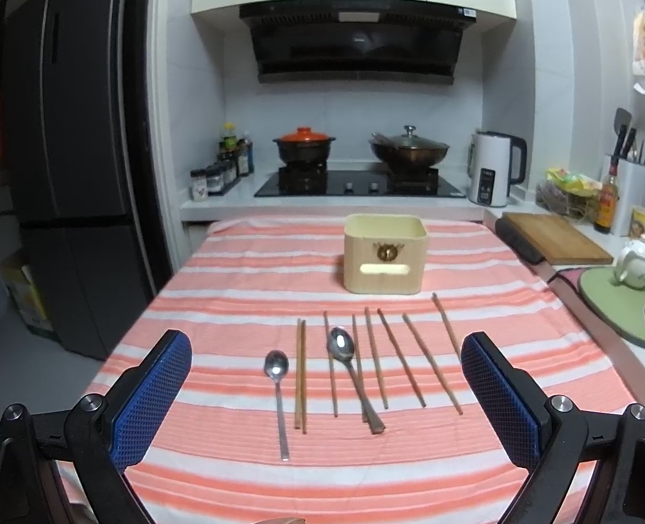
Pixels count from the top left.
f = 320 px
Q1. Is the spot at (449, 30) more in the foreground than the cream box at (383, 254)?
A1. No.

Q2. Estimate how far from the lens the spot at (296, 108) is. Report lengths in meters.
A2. Roughly 1.389m.

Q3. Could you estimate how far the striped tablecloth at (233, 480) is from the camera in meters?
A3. The depth is 0.291m.

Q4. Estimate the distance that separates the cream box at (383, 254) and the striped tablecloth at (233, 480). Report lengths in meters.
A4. Approximately 0.456m.

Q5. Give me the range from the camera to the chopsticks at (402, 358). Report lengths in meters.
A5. The camera is 0.469m from the chopsticks at (402, 358).

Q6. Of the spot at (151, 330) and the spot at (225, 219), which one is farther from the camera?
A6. The spot at (225, 219).

